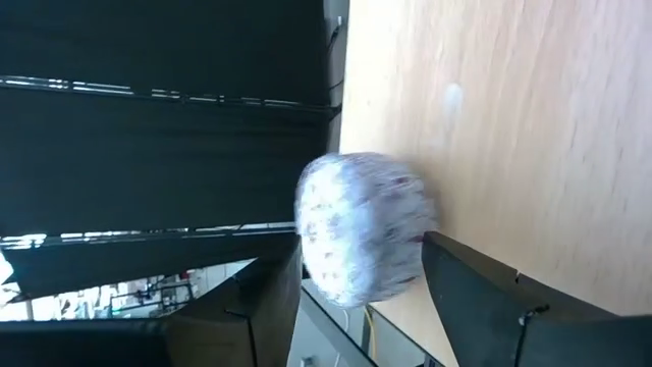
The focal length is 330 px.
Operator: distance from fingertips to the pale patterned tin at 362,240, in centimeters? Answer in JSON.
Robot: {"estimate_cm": 0.4}
